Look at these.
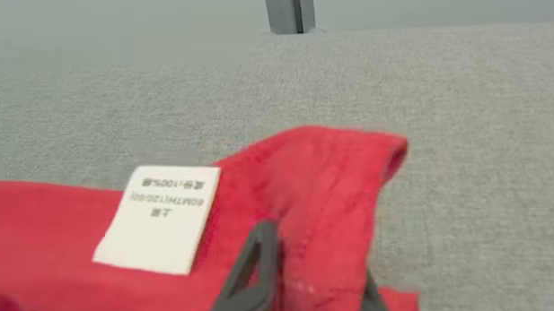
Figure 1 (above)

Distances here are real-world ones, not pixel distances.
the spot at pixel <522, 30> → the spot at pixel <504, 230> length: 20 centimeters
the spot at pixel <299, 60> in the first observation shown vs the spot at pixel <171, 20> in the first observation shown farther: The spot at pixel <171, 20> in the first observation shown
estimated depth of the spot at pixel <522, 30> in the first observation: 29 centimeters
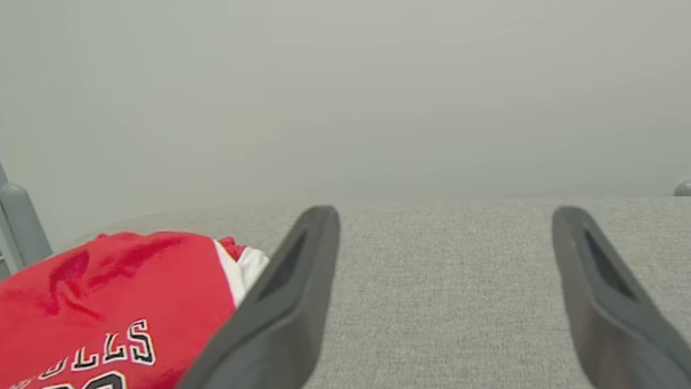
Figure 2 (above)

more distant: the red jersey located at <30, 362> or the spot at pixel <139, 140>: The spot at pixel <139, 140>
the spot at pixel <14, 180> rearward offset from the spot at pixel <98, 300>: 59 centimeters
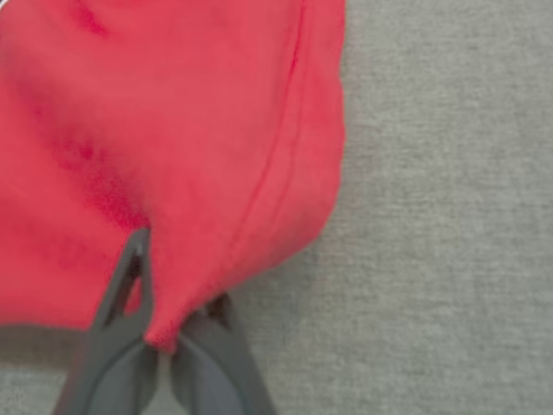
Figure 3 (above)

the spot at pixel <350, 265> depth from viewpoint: 15 centimeters
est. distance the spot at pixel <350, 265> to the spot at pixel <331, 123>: 4 centimeters
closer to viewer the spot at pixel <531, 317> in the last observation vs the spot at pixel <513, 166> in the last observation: The spot at pixel <531, 317> in the last observation
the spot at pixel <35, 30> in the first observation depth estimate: 70 centimeters
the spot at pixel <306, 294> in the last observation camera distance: 15 centimeters
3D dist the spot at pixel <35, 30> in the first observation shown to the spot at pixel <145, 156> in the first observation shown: 60 centimeters
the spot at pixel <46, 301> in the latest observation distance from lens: 14 centimeters
